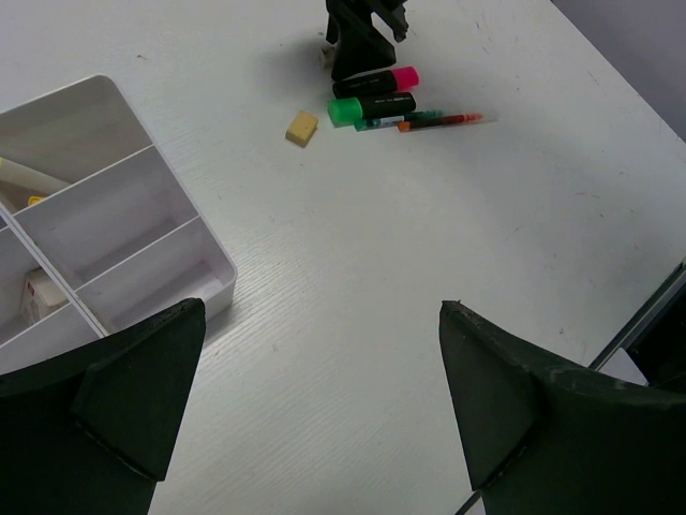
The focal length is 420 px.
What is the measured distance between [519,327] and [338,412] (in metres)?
0.209

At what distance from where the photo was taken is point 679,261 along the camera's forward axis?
1.699ft

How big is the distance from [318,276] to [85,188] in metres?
0.204

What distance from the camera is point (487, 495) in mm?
103

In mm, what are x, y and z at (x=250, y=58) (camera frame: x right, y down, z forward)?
(-94, -226, 465)

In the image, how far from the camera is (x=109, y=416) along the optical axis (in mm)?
88

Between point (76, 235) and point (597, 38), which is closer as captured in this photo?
point (76, 235)

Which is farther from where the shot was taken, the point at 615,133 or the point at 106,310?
the point at 615,133

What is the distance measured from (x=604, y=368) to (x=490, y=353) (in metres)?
0.424

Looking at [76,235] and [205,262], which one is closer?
[76,235]

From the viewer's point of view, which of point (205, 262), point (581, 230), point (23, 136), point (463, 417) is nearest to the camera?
point (463, 417)

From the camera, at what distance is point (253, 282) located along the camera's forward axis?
38.0cm

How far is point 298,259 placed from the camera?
1.308 ft

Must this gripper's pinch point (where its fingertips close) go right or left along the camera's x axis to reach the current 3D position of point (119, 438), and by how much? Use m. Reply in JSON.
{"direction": "left", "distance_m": 0.042}

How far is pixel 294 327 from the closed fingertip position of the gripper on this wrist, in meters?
0.232

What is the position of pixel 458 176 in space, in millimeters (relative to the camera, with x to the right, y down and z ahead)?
(141, -97, 479)

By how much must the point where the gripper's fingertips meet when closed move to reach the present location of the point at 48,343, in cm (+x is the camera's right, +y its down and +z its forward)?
(-18.3, 3.7, 12.5)

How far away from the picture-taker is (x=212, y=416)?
33.5 centimetres

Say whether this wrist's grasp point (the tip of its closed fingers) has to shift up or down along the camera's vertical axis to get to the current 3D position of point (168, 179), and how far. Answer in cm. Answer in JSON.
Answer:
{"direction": "up", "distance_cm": 7.6}

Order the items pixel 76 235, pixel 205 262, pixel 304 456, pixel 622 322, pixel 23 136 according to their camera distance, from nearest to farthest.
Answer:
pixel 23 136, pixel 76 235, pixel 304 456, pixel 205 262, pixel 622 322

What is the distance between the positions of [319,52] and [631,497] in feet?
1.689

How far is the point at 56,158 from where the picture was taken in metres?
0.289

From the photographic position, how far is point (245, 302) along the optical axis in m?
0.373

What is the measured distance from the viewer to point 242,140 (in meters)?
0.428

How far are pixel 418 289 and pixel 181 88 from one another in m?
0.317

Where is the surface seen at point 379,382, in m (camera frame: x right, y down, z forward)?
(0.040, 0.108, 0.377)

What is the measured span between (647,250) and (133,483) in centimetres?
60.1
